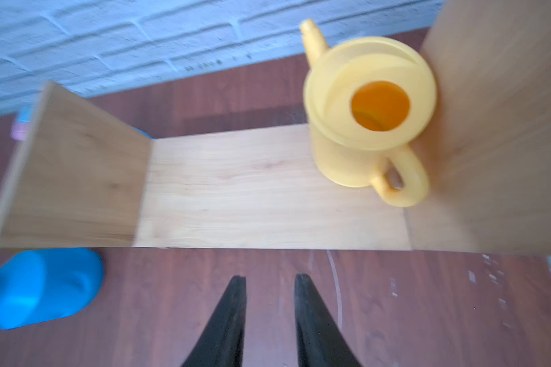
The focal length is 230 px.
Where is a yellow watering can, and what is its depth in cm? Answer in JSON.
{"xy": [369, 83], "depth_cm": 17.9}
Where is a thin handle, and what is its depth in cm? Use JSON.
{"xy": [403, 198], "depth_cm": 19.2}
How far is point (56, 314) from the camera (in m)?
0.347
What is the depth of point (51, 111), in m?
0.244
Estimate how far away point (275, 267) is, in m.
0.343
